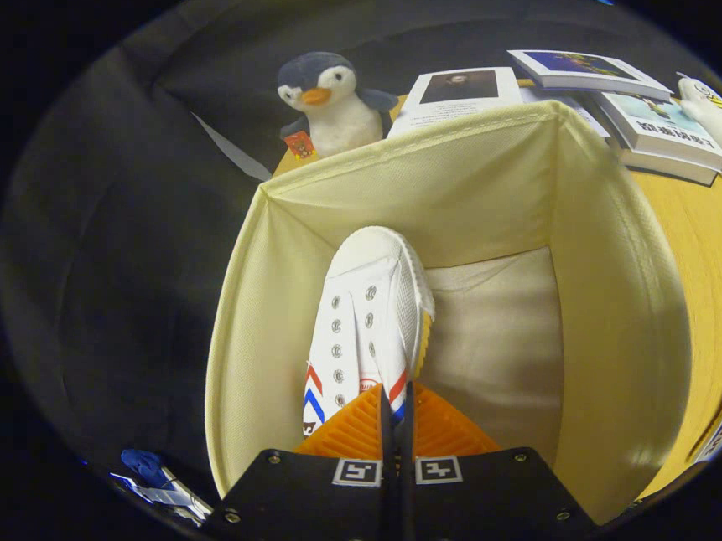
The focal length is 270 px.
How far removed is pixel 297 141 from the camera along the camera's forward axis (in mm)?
375

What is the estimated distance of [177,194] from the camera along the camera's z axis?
2.202 feet

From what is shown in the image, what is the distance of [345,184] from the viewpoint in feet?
0.543

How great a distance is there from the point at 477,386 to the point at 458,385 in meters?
0.018

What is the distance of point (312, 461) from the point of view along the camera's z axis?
0.211 ft

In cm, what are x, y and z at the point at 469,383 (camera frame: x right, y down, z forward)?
(9.2, 11.3, 20.8)

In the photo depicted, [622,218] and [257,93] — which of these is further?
[257,93]

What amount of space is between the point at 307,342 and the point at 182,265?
728 millimetres

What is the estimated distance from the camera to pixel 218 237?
81.6 centimetres

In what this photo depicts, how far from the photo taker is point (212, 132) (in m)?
0.749

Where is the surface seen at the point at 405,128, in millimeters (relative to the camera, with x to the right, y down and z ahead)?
(49, -204, 298)

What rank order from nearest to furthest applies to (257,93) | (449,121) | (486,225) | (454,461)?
1. (454,461)
2. (449,121)
3. (486,225)
4. (257,93)

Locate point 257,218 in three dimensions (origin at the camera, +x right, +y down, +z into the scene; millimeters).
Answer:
(-72, -41, 177)

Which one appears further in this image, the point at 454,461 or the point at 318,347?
the point at 318,347

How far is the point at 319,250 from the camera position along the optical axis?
0.724ft

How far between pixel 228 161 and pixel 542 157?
3.195 feet

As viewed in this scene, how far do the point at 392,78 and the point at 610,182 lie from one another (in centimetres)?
67.1

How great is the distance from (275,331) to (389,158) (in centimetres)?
13.9

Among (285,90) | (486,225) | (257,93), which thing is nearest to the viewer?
(486,225)

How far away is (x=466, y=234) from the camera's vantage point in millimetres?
201

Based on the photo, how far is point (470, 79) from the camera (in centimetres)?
30.2

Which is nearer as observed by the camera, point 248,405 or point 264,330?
point 248,405

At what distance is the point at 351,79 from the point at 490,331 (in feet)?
1.193
